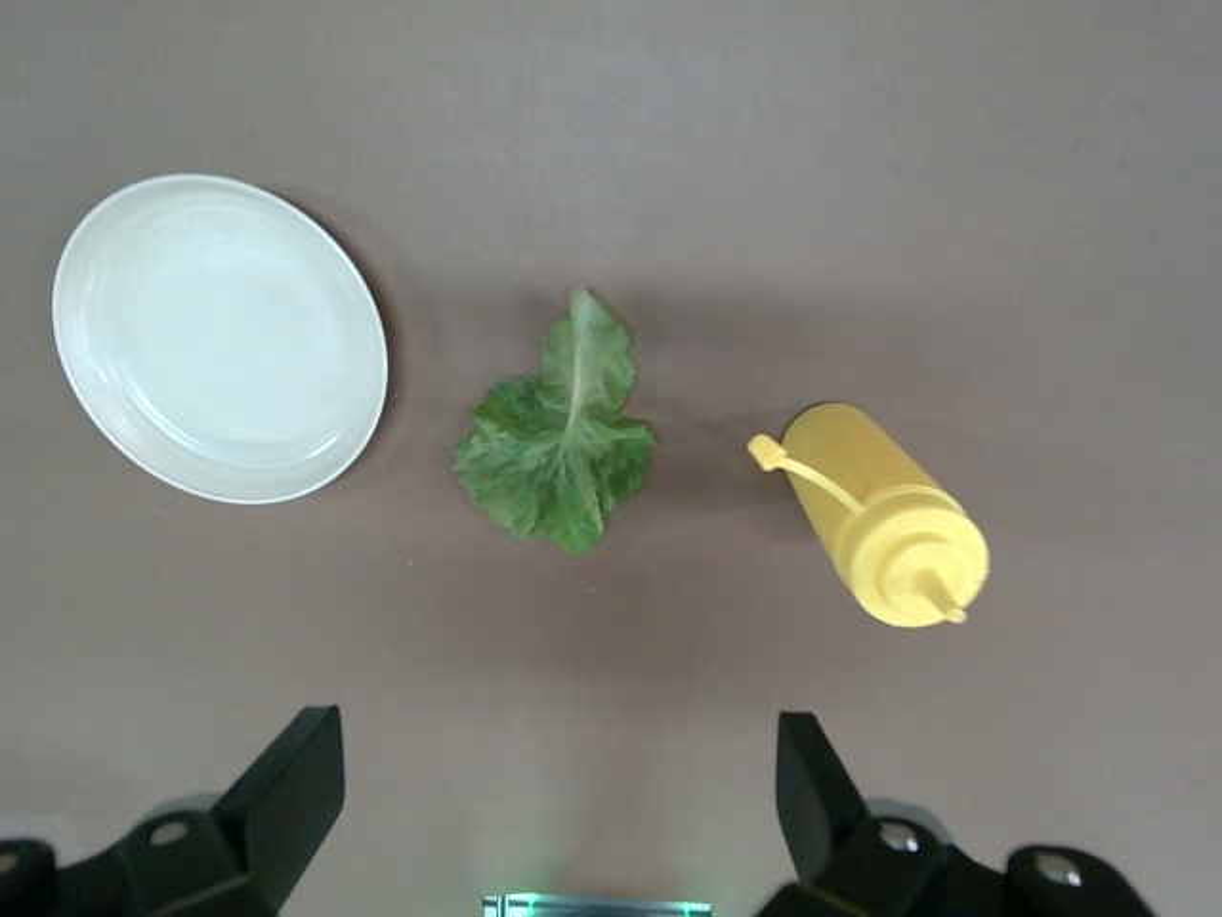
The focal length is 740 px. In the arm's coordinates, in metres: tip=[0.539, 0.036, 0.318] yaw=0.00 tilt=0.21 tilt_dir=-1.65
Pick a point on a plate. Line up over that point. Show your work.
Plate: pixel (222, 342)
Going straight down, the gripper lands at: (600, 395)
Offset right in the picture ≈ -0.236 m
Offset up in the picture ≈ 0.033 m
Picture right, in the arm's axes = (cos(yaw), sin(yaw)) = (cos(0.00), sin(0.00)) = (1.000, 0.000)
Picture up, in the arm's axes = (-sin(yaw), cos(yaw)) = (0.000, 1.000)
Move = offset right × picture right + offset up × picture up = -0.236 × (1.000, 0.000) + 0.033 × (0.000, 1.000) = (-0.236, 0.033) m
Goal = tip + move = (0.539, 0.036) + (-0.236, 0.033) = (0.303, 0.069) m
Distance to move = √((-0.236)² + 0.033²) = 0.238 m
Already lined up (within 0.02 m)? 0.238 ≥ 0.02, so no
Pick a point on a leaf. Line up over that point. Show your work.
Leaf: pixel (548, 459)
Going straight down, the gripper lands at: (600, 395)
Offset right in the picture ≈ -0.033 m
Offset up in the picture ≈ -0.041 m
Picture right, in the arm's axes = (cos(yaw), sin(yaw)) = (cos(0.00), sin(0.00)) = (1.000, 0.000)
Picture up, in the arm's axes = (-sin(yaw), cos(yaw)) = (0.000, 1.000)
Move = offset right × picture right + offset up × picture up = -0.033 × (1.000, 0.000) + (-0.041) × (0.000, 1.000) = (-0.033, -0.041) m
Goal = tip + move = (0.539, 0.036) + (-0.033, -0.041) = (0.506, -0.005) m
Distance to move = √((-0.033)² + (-0.041)²) = 0.053 m
Already lined up (within 0.02 m)? 0.053 ≥ 0.02, so no
